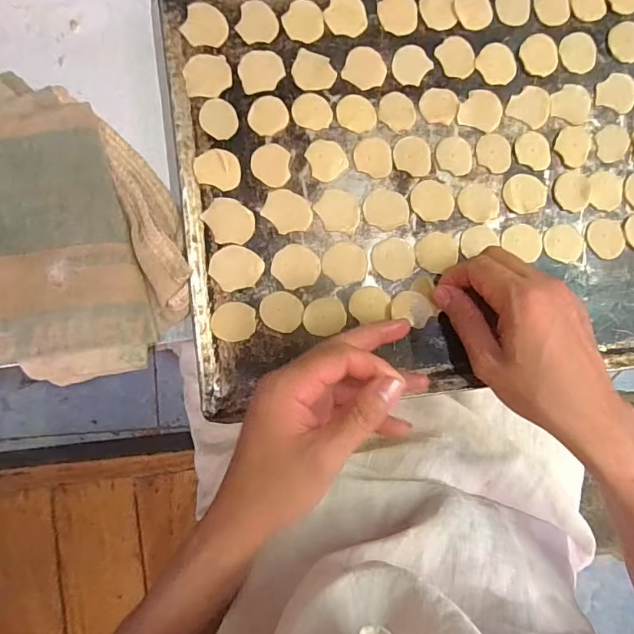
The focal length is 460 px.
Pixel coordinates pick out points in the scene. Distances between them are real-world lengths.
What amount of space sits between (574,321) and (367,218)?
6.56 inches

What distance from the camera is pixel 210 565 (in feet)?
0.88

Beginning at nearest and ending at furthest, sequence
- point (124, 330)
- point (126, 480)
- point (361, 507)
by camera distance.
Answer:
point (124, 330) < point (361, 507) < point (126, 480)

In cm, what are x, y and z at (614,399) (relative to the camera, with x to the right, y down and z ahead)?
(18.4, 5.1, 26.3)

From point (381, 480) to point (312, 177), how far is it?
0.849ft

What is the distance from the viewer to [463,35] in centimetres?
34.8

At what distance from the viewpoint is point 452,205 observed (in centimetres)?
34.9

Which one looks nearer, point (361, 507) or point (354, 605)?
point (354, 605)

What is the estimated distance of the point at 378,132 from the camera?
13.92 inches

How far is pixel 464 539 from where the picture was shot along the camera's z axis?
0.33m

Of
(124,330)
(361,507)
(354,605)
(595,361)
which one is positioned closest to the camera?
(354,605)

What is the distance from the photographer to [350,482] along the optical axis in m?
0.39

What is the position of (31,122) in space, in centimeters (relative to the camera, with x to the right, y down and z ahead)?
(-19.5, -13.6, 34.5)

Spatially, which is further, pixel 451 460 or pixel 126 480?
pixel 126 480

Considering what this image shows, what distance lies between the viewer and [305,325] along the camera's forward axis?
1.147 feet

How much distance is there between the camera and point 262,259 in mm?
354

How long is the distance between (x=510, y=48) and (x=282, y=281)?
0.26m

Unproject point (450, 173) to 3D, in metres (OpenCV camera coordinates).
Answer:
(0.107, -0.113, 0.349)

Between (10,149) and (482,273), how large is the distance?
0.34 meters

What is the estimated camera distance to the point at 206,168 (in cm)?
35.5

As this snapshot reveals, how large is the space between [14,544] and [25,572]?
6.5cm

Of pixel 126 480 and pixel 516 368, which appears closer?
pixel 516 368

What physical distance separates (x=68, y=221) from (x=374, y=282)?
22.2cm
